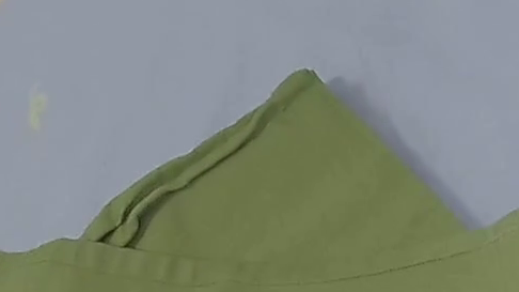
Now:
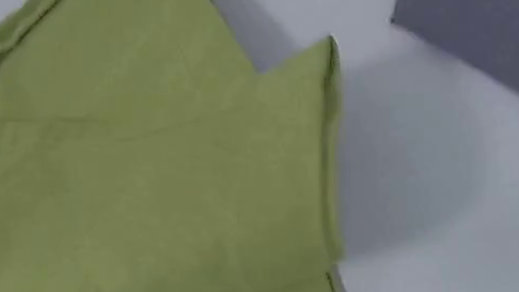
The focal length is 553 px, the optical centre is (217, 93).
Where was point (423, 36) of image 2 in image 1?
out of view
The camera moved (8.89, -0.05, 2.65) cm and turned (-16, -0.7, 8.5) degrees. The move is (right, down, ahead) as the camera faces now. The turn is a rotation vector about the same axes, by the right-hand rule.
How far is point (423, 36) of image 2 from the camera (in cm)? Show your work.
In image 1: out of view, so can't triangulate
Depth ≈ 16.5 cm
